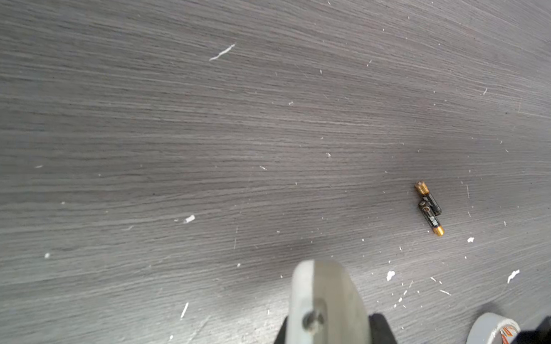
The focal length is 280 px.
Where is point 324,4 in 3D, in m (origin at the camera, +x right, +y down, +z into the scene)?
(0.046, -0.144, 0.253)

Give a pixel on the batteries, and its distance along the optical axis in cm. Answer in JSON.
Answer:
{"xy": [428, 207], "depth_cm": 27.4}

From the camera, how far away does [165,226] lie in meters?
0.203

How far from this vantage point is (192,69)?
0.214 meters

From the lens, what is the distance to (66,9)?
0.633 feet

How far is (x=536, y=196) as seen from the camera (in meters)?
0.367

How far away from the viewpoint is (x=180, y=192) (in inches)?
8.15

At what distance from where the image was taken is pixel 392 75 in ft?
0.907

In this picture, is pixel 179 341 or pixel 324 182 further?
pixel 324 182

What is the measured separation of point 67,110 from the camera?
19.0cm

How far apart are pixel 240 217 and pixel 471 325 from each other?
1.021 feet

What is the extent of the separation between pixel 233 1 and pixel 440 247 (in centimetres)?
30.6

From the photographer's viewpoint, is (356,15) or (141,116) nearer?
(141,116)

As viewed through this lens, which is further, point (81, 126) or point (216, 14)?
point (216, 14)

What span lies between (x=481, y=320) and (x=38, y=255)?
1.368 feet

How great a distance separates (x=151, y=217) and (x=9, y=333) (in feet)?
0.267

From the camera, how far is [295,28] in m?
0.242

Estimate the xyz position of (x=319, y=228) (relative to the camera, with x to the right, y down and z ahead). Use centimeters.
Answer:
(4.0, 4.6, 24.0)
